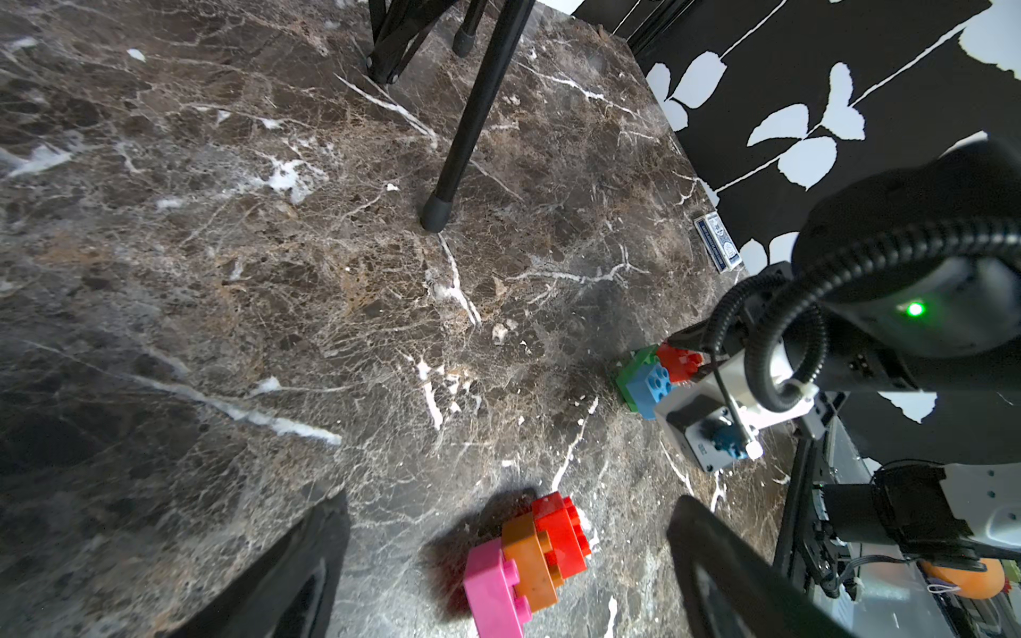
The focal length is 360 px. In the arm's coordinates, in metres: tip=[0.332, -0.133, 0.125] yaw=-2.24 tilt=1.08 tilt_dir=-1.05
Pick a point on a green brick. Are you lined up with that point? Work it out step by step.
Green brick: at (629, 375)
Spot straight below the gripper: (373, 513)
Offset right in the image ≈ 0.208 m
Offset up in the image ≈ 0.102 m
Image right, in the arm's axes = (cos(yaw), sin(yaw)) = (cos(-2.24), sin(-2.24)) = (-0.620, -0.784)
Image up, in the arm's axes = (-sin(yaw), cos(yaw)) = (0.784, -0.620)
Move = offset right × image right + offset up × image up = 0.208 × (-0.620, -0.784) + 0.102 × (0.784, -0.620) = (-0.049, -0.226) m
Goal = tip + move = (0.332, -0.133) + (-0.049, -0.226) = (0.283, -0.359) m
Distance to move = √((-0.049)² + (-0.226)²) = 0.231 m
Lined up (within 0.02 m)? 0.231 ≥ 0.02, so no
